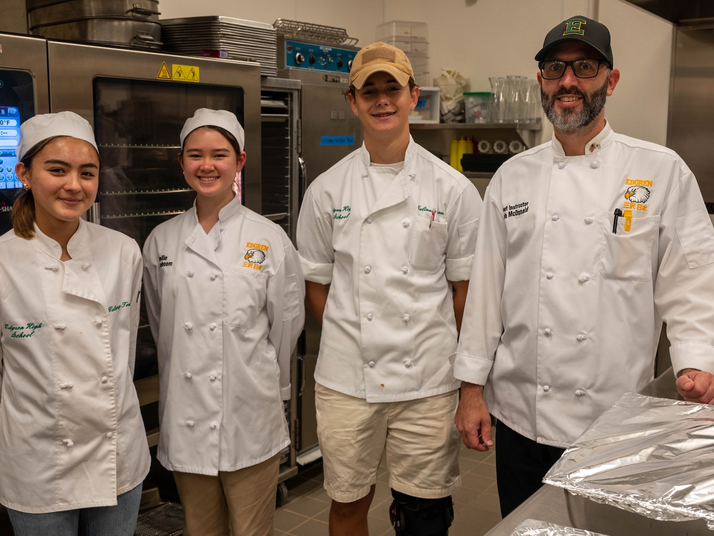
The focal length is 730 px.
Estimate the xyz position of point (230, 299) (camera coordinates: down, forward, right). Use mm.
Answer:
(92, 2115, -368)

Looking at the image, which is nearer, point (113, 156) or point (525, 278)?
point (525, 278)

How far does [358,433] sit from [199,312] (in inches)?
23.0

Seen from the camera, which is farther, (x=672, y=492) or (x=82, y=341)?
(x=82, y=341)

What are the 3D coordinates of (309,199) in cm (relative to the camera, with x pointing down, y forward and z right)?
(-22, 232, -15)

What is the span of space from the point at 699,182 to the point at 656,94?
57 cm

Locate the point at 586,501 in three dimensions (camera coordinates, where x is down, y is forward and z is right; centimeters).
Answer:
(33, 103, 32)

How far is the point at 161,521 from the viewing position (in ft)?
9.14

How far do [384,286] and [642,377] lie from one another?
2.44 feet

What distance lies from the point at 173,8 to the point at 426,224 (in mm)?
2135

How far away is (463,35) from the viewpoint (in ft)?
15.8

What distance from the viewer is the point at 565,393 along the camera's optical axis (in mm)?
1795

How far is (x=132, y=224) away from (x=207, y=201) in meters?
0.47

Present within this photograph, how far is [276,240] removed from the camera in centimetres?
225

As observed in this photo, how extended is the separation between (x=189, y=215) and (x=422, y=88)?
2803mm

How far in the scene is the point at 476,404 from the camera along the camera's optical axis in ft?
6.29

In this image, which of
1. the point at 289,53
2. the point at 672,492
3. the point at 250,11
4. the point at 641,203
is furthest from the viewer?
the point at 250,11

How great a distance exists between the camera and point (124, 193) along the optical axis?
2432 mm

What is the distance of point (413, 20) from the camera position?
5.03 metres

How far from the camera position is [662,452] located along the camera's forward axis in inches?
43.3

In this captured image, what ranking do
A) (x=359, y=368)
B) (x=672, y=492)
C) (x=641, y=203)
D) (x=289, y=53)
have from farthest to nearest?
1. (x=289, y=53)
2. (x=359, y=368)
3. (x=641, y=203)
4. (x=672, y=492)

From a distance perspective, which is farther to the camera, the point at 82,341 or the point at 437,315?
the point at 437,315

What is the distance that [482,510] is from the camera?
3.20 metres
